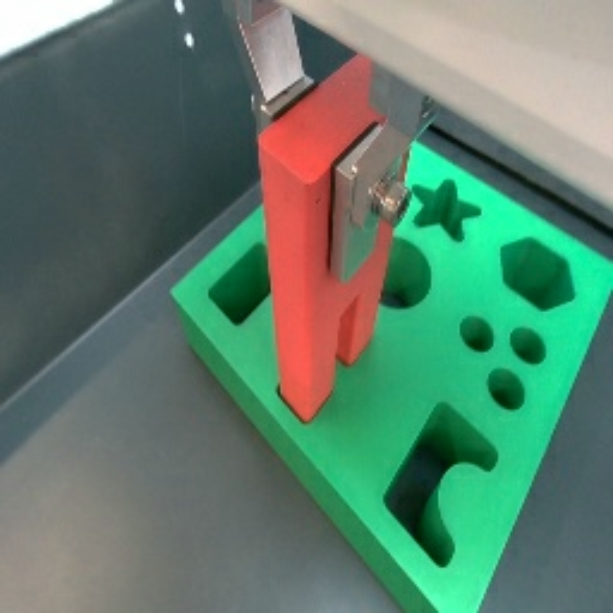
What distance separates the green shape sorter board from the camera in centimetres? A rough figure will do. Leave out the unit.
25
